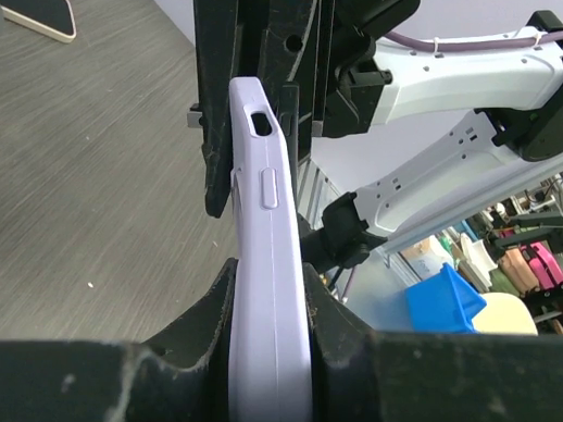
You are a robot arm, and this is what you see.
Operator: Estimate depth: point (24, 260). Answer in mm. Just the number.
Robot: 347
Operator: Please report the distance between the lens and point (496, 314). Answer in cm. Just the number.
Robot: 205.0
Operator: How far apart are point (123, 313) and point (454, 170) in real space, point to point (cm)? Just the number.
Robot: 38.9
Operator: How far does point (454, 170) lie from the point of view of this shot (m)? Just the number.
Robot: 0.494
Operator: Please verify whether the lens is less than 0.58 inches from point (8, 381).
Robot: no
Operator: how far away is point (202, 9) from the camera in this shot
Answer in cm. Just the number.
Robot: 19.6
